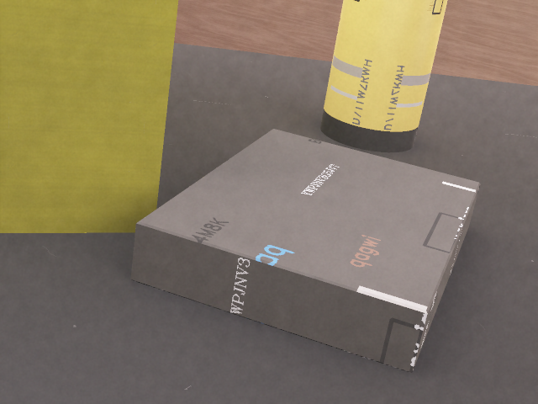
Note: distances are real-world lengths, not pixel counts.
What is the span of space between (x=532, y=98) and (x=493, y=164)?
234 mm

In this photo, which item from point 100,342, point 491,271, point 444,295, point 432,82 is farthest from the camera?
point 432,82

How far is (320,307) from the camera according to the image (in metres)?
0.31

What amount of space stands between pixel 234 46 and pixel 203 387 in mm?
2907

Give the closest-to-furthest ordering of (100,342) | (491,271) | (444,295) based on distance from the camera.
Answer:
(100,342), (444,295), (491,271)

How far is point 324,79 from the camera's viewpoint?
0.71 metres

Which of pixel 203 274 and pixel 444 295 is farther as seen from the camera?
pixel 444 295

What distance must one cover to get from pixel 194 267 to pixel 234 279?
0.02 meters

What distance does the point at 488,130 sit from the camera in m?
0.64

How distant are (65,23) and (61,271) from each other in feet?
0.34

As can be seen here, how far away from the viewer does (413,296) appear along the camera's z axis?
308 millimetres

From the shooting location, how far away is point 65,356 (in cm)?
28.7

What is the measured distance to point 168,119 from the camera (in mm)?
546

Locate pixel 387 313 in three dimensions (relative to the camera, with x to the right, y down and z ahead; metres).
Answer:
(0.044, 0.042, 0.305)

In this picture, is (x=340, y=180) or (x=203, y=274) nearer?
(x=203, y=274)

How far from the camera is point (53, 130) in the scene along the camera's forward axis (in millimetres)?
352

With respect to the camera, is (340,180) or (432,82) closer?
(340,180)

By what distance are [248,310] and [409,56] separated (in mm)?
262

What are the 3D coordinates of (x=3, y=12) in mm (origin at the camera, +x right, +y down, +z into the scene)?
(-106, -76, 326)

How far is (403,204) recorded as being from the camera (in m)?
0.39

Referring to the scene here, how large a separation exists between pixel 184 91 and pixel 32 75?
0.28 m

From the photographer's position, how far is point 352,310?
0.31 m

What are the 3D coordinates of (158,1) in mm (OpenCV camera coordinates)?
(-46, -84, 343)
